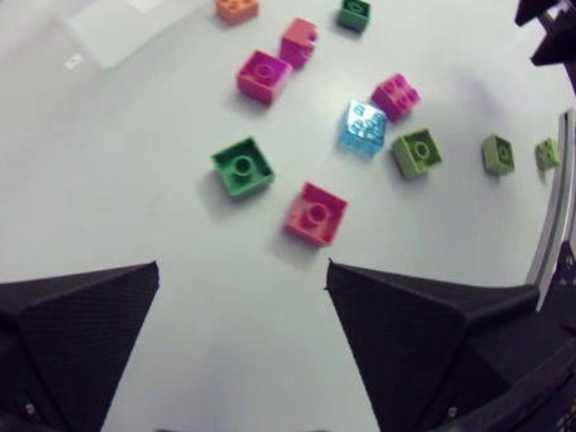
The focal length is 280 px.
The camera sees the surface at (237,430) at a depth of seventeen centimetres.
The distance between the lens and the surface at (133,190) is nineteen centimetres.
The surface at (192,226) lies at roughly nineteen centimetres from the camera.
The distance from the camera to the surface at (236,406) is seventeen centimetres.
The surface at (26,75) is at a depth of eighteen centimetres.
Between the surface at (428,78) and the surface at (143,185), the one that comes first in depth is the surface at (143,185).
